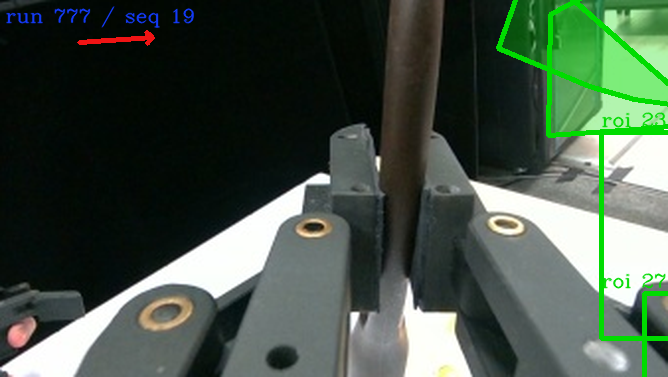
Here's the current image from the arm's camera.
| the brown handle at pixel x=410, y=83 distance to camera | 0.08 meters |
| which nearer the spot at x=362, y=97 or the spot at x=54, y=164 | The spot at x=54, y=164 |
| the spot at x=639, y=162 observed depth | 1.56 meters |
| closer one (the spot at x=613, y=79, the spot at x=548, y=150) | The spot at x=548, y=150 |
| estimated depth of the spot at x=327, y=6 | 1.31 meters |
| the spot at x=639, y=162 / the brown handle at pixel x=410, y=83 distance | 1.88 meters |
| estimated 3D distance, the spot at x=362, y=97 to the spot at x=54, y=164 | 0.92 meters |
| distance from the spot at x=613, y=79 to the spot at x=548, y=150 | 1.10 meters |
